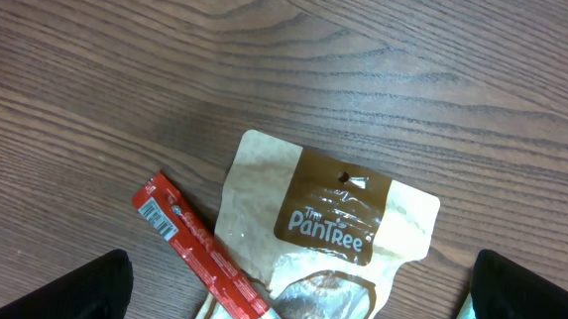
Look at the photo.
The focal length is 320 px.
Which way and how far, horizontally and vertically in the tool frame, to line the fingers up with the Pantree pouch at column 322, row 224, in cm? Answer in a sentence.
Aligning the claw with the Pantree pouch at column 322, row 224 in gripper coordinates takes 1.8 cm to the right and 6.7 cm down.

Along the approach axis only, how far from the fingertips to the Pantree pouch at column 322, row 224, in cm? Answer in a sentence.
The forward distance from the fingertips along the approach axis to the Pantree pouch at column 322, row 224 is 10.6 cm.

